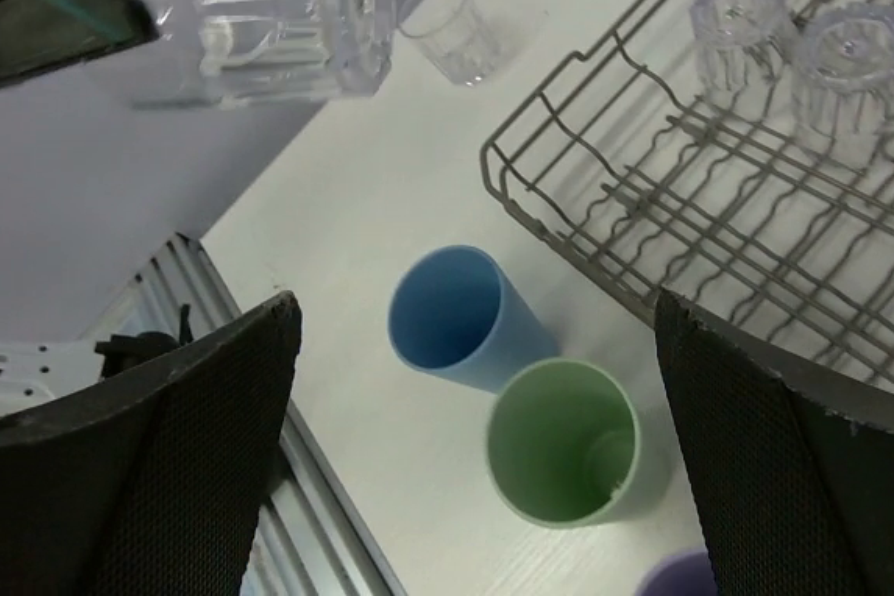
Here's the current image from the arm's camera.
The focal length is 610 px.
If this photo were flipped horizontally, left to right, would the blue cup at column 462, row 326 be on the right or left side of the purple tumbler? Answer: right
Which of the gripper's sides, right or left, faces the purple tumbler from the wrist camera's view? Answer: right
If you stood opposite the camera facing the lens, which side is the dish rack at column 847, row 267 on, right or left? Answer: left
